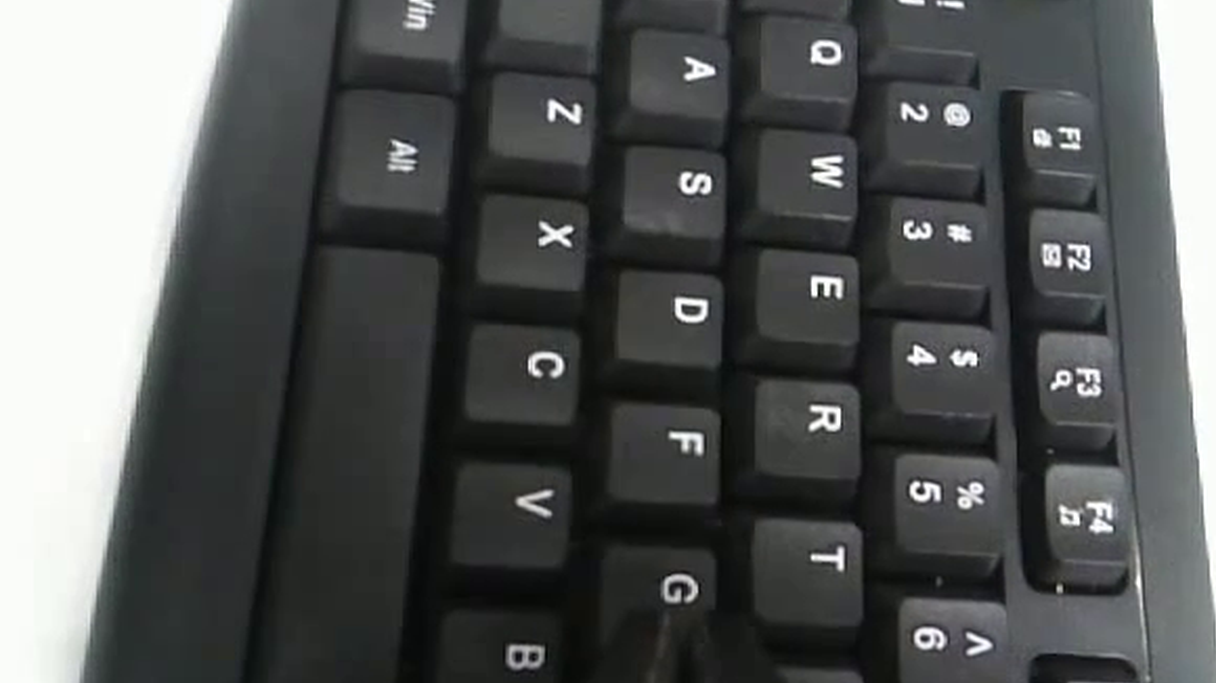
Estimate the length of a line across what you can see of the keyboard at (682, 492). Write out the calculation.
Physical span ≈ 14.5 cm
Endpoints: (122, 492), (1198, 492)
Apparent span = 1198 - 122 = 1076 px
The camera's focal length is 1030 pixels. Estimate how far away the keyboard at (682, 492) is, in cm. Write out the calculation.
Depth = focal length * physical span / apparent span = 1030 * 14.5 / 1076 = 13.9 cm
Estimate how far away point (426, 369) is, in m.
0.14
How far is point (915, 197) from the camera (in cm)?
15.2
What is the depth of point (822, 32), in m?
0.15
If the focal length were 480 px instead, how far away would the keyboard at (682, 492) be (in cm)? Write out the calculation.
Depth = focal length * physical span / apparent span = 480 * 14.5 / 1076 = 6.5 cm
